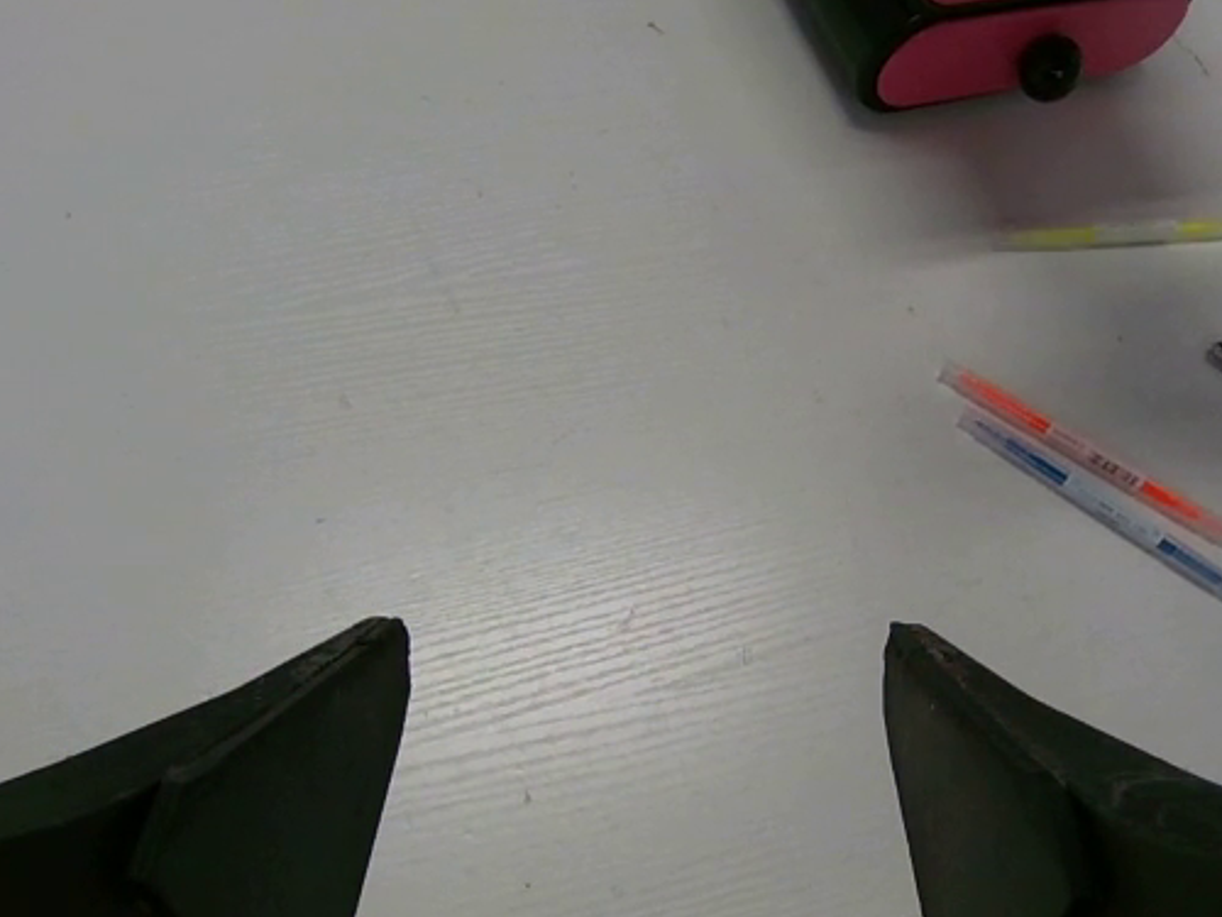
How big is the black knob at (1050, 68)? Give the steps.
Actual size: about 3.0 cm
Endpoints: (1028, 46), (1072, 89)
Size in pixels = sqrt((1072 - 1028)^2 + (89 - 46)^2) = 62 px
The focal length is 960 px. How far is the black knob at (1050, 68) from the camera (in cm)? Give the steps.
Distance from the camera = focal length * actual size / size in pixels = 960 * 3.0 / 62 = 46.5 cm
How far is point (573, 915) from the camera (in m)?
0.33
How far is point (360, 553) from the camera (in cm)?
36.7
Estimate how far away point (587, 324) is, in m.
0.42
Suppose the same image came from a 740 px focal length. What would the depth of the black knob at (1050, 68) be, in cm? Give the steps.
Distance from the camera = focal length * actual size / size in pixels = 740 * 3.0 / 62 = 35.8 cm
